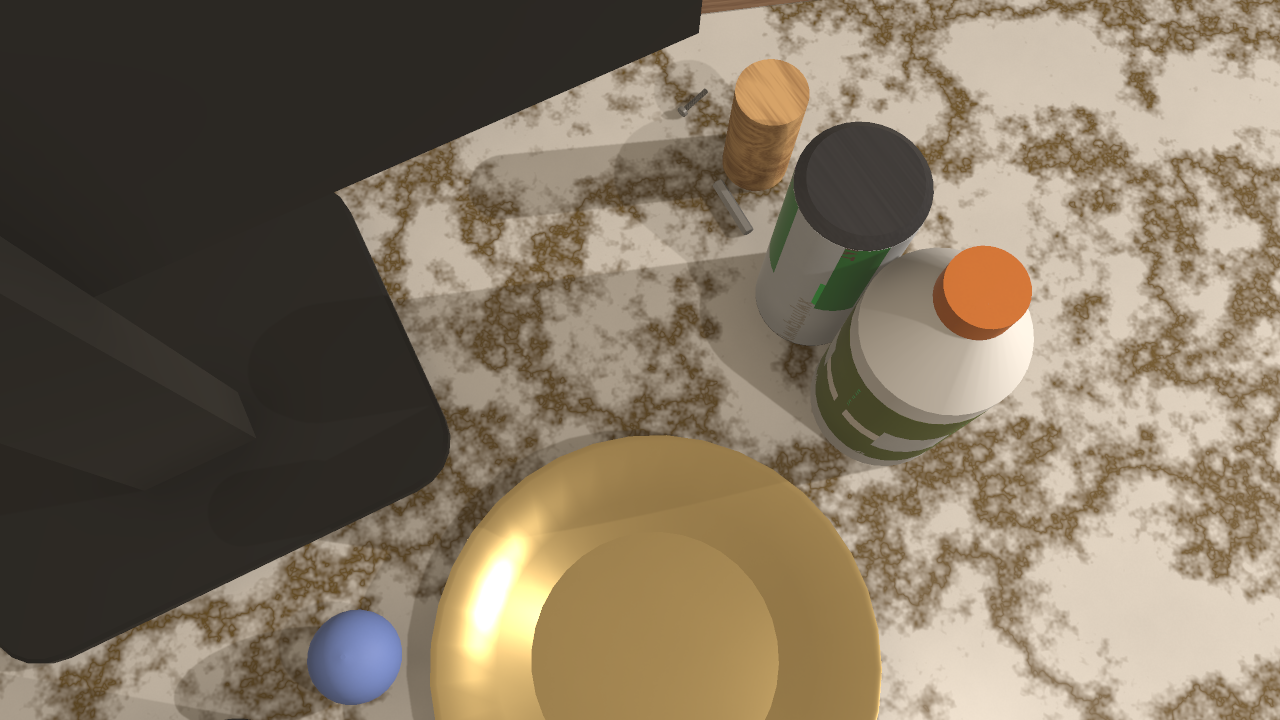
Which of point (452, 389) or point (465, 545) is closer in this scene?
point (465, 545)

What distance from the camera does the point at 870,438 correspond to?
17.78 inches

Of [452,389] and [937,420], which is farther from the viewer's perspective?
[452,389]

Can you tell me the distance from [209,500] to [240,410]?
0.043m

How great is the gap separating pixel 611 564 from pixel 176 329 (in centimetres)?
23.8

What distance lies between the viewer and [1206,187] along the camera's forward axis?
1.757 feet

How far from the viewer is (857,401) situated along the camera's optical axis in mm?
427

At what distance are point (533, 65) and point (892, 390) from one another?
177mm

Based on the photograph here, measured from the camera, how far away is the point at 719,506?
1.568ft

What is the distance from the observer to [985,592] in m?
0.479

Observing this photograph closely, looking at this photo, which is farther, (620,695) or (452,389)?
(452,389)

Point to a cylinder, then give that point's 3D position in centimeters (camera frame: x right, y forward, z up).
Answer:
[764, 123], at (5.6, 46.7, 10.6)

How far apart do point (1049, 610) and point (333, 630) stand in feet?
1.051

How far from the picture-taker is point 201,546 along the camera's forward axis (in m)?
0.472

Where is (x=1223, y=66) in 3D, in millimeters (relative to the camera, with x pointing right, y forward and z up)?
(312, 555, 157)

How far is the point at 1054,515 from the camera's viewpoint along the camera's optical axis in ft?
1.605

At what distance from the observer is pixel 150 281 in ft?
1.661

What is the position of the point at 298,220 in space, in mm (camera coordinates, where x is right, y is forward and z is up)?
(-170, 516, 69)
